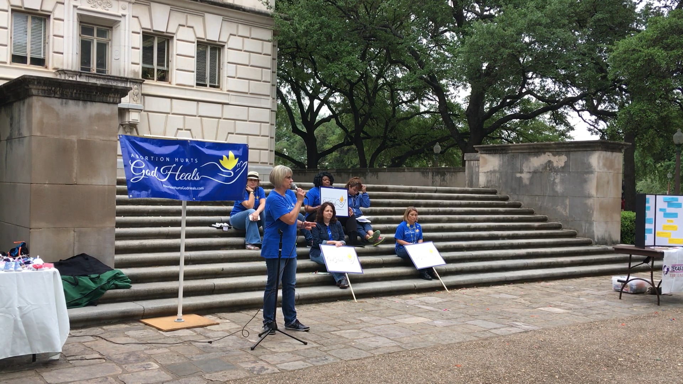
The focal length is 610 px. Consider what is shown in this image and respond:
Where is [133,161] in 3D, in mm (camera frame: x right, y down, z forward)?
(-2549, -378, 7512)

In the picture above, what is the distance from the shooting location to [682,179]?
52.7m

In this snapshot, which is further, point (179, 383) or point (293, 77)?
point (293, 77)

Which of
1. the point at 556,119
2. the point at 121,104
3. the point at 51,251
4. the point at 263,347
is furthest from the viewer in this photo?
the point at 556,119

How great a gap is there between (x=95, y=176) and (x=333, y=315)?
384 centimetres

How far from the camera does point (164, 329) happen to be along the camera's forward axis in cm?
738

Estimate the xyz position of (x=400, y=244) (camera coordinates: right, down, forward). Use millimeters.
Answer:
(1128, 999, 11648)

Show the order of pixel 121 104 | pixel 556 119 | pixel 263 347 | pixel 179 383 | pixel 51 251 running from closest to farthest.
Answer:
pixel 179 383
pixel 263 347
pixel 51 251
pixel 121 104
pixel 556 119

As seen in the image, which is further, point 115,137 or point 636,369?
point 115,137

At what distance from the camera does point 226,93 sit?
21.4 meters

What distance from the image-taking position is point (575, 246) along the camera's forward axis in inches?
615

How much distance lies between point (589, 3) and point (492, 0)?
3.73 metres

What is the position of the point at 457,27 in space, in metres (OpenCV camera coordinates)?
(4.88, -6.94, 25.77)

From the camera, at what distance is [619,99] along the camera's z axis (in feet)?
76.1

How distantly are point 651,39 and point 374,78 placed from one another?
1541 cm

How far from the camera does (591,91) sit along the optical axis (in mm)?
22688

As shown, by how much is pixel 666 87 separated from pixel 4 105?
61.0ft

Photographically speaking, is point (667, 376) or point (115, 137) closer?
point (667, 376)

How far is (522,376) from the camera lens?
5.88 m

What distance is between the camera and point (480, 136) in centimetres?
2709

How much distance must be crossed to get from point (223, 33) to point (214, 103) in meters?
2.47

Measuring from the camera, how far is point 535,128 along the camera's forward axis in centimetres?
3203

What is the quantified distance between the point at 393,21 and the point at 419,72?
114 inches
